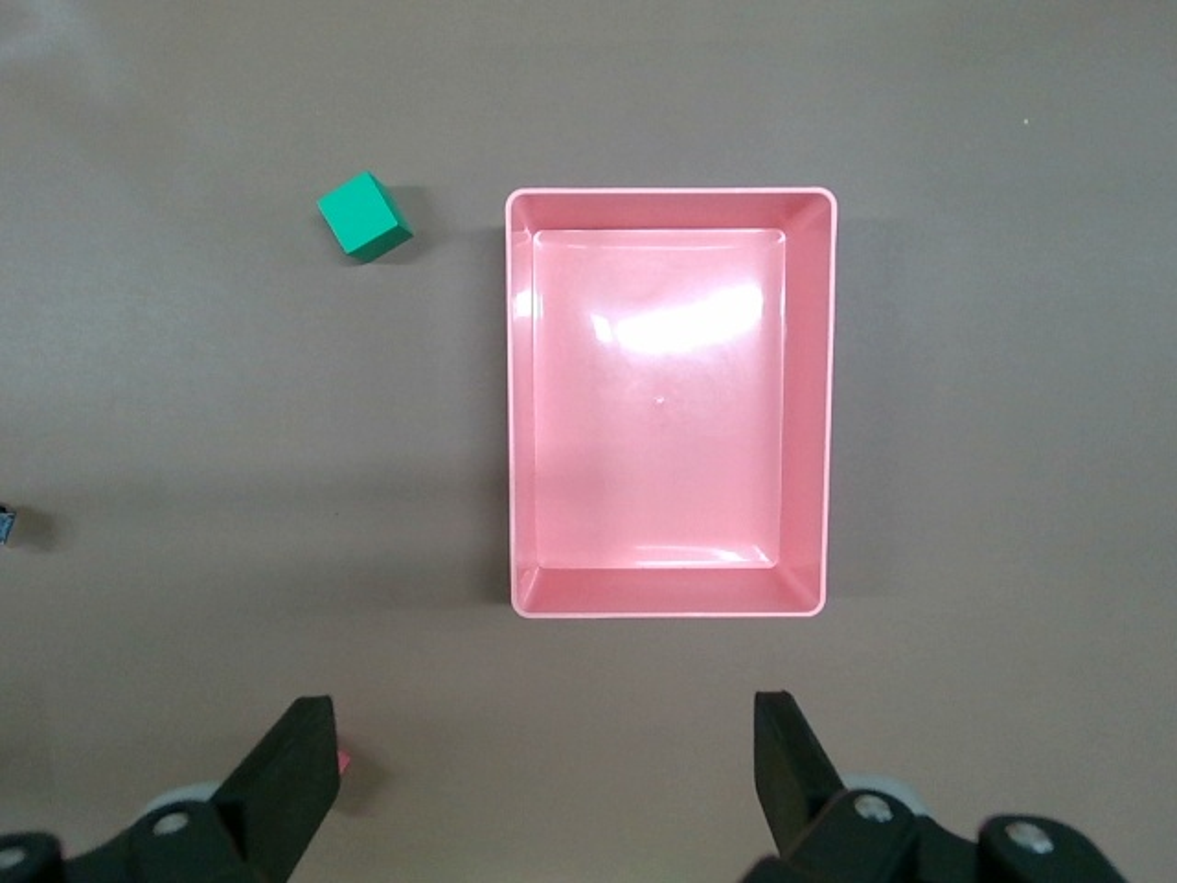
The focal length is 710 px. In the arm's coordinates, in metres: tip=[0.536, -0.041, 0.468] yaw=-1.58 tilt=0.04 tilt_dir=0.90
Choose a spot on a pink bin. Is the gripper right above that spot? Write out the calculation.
Pink bin: at (666, 607)
Where the gripper would land: (591, 462)
Offset right in the picture ≈ 0.059 m
Offset up in the picture ≈ -0.105 m
Picture right, in the arm's axes = (cos(yaw), sin(yaw)) = (cos(-1.58), sin(-1.58)) = (-0.009, -1.000)
Picture up, in the arm's axes = (-sin(yaw), cos(yaw)) = (1.000, -0.009)
Move = offset right · picture right + offset up · picture up = 0.059 · (-0.009, -1.000) + (-0.105) · (1.000, -0.009) = (-0.106, -0.058) m
New position = tip + move = (0.536, -0.041) + (-0.106, -0.058) = (0.430, -0.099) m
Distance to move = √((-0.106)² + (-0.058)²) = 0.121 m
Lined up (within 0.02 m)? 0.121 ≥ 0.02, so no
